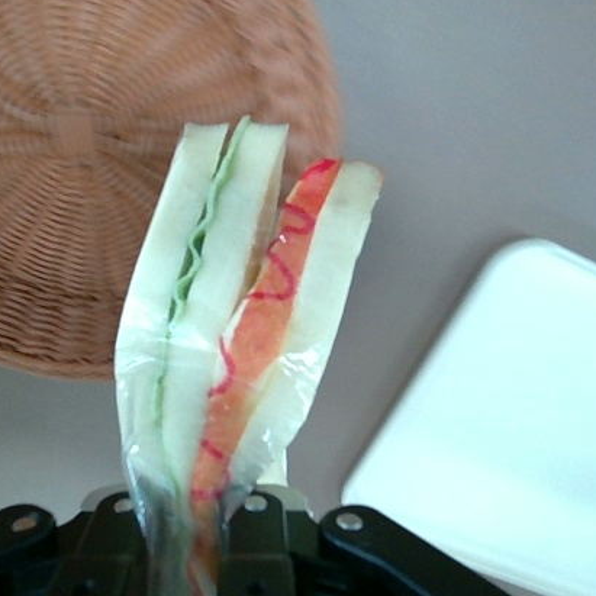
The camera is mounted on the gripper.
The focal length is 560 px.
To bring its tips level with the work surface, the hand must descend 0.23 m.
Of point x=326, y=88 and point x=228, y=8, point x=326, y=88 is higher.
